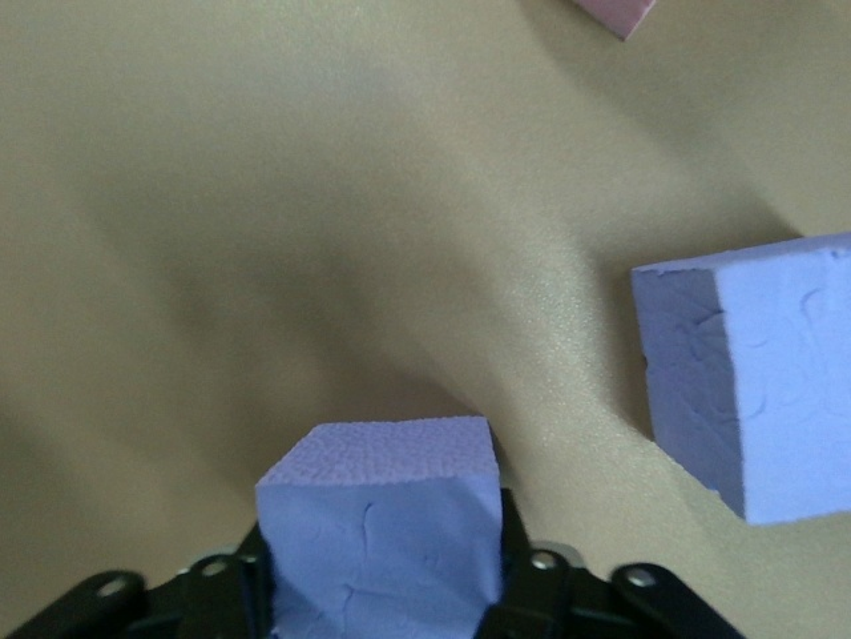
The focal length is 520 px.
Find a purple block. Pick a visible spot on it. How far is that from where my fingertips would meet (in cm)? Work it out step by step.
Where the fingertips would meet: at (394, 509), depth ≈ 16.4 cm
Purple block: at (379, 513), depth ≈ 11.8 cm
Ahead = object depth - fingertip depth = 11.8 - 16.4 = -4.6 cm
Right of the fingertips ≈ 0.0 cm
Down from the fingertips ≈ -1.6 cm
Straight-line distance = √(ahead² + right² + down²) = √((-4.6)² + 0.0² + (-1.6)²) = 4.9 cm
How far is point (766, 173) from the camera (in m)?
0.161
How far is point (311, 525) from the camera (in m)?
0.120
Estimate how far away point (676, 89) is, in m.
0.161
